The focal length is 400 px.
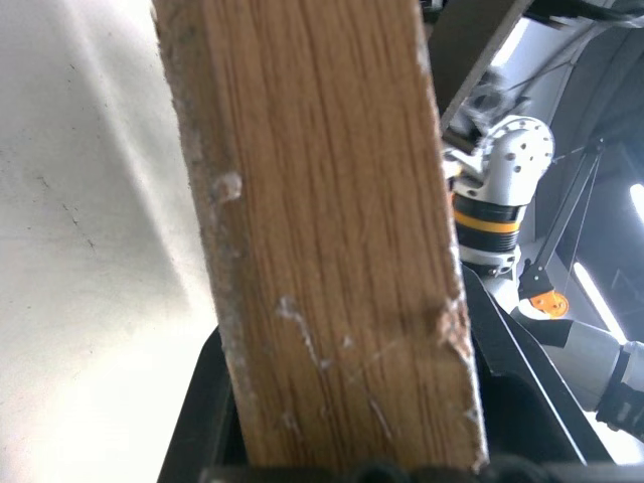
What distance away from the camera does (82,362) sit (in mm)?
135

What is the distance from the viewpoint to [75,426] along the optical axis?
0.124 meters

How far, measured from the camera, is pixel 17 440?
4.26 inches

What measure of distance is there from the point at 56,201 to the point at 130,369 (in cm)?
7.1

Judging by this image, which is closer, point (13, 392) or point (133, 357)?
point (13, 392)

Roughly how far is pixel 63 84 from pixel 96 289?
3.85 inches

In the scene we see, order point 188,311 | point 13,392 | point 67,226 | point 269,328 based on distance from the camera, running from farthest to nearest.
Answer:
point 188,311
point 67,226
point 13,392
point 269,328

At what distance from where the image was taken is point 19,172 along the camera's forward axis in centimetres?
14.1

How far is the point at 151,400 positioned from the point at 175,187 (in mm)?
120

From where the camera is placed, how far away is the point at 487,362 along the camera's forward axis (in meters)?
0.064

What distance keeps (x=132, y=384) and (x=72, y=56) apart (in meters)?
0.157

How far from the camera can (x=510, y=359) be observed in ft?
0.212

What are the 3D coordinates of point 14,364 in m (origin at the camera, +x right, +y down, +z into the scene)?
(-0.091, 0.036, 0.115)

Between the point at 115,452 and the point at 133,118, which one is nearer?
the point at 115,452

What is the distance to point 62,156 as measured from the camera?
6.36 inches

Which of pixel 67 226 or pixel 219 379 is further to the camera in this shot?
pixel 67 226

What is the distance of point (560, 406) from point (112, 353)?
14.6 cm

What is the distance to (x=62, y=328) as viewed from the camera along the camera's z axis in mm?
134

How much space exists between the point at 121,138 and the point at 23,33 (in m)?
0.055

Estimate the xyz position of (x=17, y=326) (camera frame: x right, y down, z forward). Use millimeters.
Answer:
(-94, 26, 120)

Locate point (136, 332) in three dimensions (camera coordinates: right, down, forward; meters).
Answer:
(-0.077, 0.037, 0.162)

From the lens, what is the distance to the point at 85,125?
18.0 cm

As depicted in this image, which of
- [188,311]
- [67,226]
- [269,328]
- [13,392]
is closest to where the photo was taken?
[269,328]
